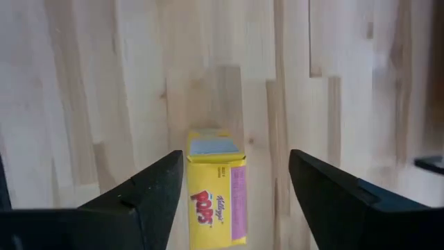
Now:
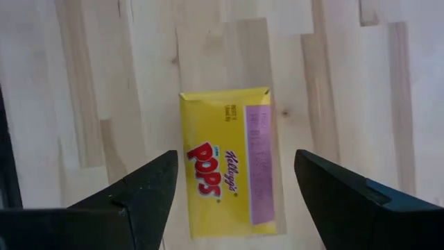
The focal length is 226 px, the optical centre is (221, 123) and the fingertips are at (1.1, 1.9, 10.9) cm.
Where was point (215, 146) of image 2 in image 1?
[210, 193]
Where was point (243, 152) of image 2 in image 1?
[228, 196]
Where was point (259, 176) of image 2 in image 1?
[237, 210]
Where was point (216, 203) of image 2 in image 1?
[209, 228]
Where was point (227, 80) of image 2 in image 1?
[206, 115]
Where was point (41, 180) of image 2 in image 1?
[35, 196]
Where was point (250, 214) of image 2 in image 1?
[231, 234]
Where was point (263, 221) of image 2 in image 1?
[238, 237]
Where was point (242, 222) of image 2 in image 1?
[225, 239]
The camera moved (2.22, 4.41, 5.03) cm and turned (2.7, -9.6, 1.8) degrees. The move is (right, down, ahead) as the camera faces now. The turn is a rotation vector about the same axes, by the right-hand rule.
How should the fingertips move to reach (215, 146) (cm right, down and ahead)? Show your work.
Same point in image 1: (210, 193)
Lens distortion: small
Corrected for the turn = (210, 193) rotated by (-2.7, 9.6, -1.8) degrees = (251, 205)
Disparity in y = 205 - 146 = 59 px
Pixels from centre = 205 - 123 = 82 px
Depth = (focal length * move down - pixels from centre * move ahead) / disparity = (226 * 4.41 - 82 * 5.03) / 59 = (996.66 - 412.46) / 59 = 584.2 / 59 = 9.9 cm
Right of the camera = (x - centre x) * depth / focal length = (215 - 221) * 9.9 / 226 = -0.3 cm
Down from the camera = (y - centre y) * depth / focal length = (146 - 123) * 9.9 / 226 = 1.0 cm
Offset = (right, down, depth) - fingertips = (-0.3, 1.0, 9.9) - (1.1, 1.9, 10.9) = (-1.4, -0.9, -1.0) cm
Between the fingers? maybe
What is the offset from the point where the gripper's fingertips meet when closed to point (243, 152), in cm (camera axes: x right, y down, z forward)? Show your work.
Same point in image 1: (228, 196)
Lens distortion: small
Corrected for the turn = (228, 196) rotated by (-2.7, 9.6, -1.8) degrees = (269, 209)
Disparity in y = 209 - 152 = 57 px
Pixels from centre = 209 - 123 = 86 px
Depth = (focal length * move down - pixels from centre * move ahead) / disparity = (226 * 4.41 - 86 * 5.03) / 57 = (996.66 - 432.58) / 57 = 564.08 / 57 = 9.9 cm
Right of the camera = (x - centre x) * depth / focal length = (243 - 221) * 9.9 / 226 = 1.0 cm
Down from the camera = (y - centre y) * depth / focal length = (152 - 123) * 9.9 / 226 = 1.3 cm
Offset = (right, down, depth) - fingertips = (1.0, 1.3, 9.9) - (1.1, 1.9, 10.9) = (-0.1, -0.6, -1.0) cm
Between the fingers? yes
